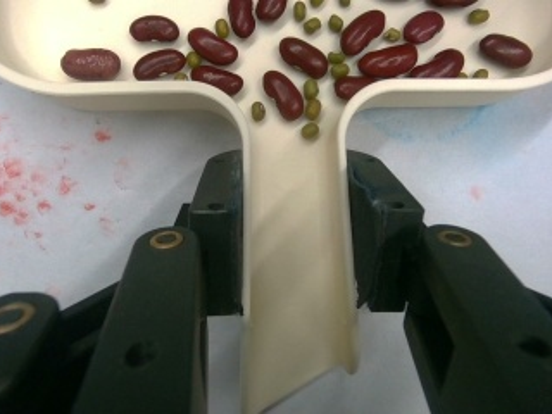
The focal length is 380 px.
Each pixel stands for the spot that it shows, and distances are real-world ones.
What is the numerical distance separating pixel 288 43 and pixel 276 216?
48 millimetres

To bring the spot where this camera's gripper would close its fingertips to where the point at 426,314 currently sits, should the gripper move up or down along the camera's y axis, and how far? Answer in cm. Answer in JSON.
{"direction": "down", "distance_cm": 2.4}

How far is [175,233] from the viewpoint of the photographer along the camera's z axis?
0.230 ft

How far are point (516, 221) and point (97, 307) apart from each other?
114 mm

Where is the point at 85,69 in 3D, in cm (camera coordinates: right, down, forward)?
(-5.1, -3.7, 10.0)

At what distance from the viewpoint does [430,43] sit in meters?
0.110

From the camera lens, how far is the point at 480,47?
108mm

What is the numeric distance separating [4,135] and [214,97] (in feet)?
0.226

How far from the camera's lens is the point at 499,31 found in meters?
0.111

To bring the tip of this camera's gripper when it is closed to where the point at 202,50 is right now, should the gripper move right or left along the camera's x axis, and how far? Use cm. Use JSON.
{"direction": "left", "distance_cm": 2.4}

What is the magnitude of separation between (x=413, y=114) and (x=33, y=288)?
12.2 centimetres

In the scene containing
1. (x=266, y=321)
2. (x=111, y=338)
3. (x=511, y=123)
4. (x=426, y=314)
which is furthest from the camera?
(x=511, y=123)

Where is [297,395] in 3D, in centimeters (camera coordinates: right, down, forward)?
(0.5, 4.8, 9.5)

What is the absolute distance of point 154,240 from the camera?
68 millimetres

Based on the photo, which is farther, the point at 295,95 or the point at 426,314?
the point at 295,95

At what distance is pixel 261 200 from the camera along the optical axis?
100 millimetres

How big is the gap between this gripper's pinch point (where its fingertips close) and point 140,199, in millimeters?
43

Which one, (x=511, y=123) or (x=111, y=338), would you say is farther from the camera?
(x=511, y=123)

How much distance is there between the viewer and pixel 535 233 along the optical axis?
112 mm

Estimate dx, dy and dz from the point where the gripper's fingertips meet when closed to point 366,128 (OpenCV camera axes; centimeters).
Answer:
(2.3, -1.8, 0.2)

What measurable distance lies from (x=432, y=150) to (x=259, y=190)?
5.5cm

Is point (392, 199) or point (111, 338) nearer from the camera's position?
point (111, 338)

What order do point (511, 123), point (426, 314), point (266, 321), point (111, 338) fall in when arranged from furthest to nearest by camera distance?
point (511, 123), point (266, 321), point (426, 314), point (111, 338)

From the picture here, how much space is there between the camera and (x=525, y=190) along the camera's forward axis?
114 millimetres

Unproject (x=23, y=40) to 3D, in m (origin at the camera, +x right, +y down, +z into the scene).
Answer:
(-0.070, -0.046, 0.102)

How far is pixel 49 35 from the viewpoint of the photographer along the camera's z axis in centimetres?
10.3
